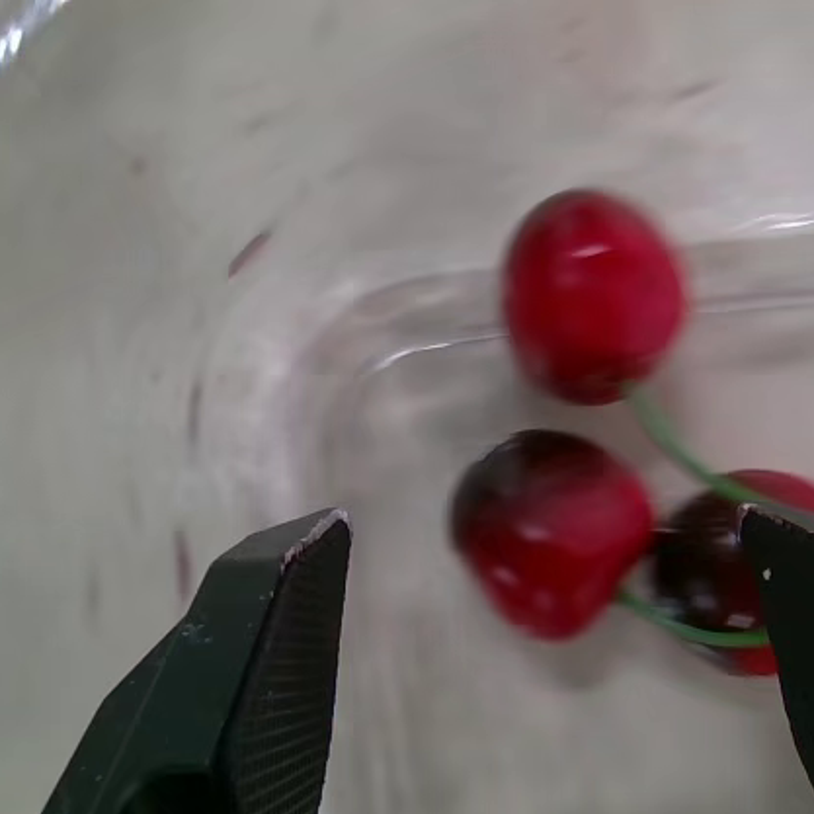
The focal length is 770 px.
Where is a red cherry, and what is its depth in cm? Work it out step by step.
Location: (592, 278)
Opposite edges: (537, 382), (640, 211)
Size in pixels = sqrt((640 - 537)^2 + (382 - 211)^2) = 200 px
Physical size ≈ 3.1 cm
Depth = focal length * physical size / size in pixels = 770 * 3.1 / 200 = 11.9 cm
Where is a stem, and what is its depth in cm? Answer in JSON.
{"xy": [715, 639], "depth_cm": 11.0}
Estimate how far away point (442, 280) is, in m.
0.136
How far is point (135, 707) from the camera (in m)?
0.063
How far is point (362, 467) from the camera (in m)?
0.135
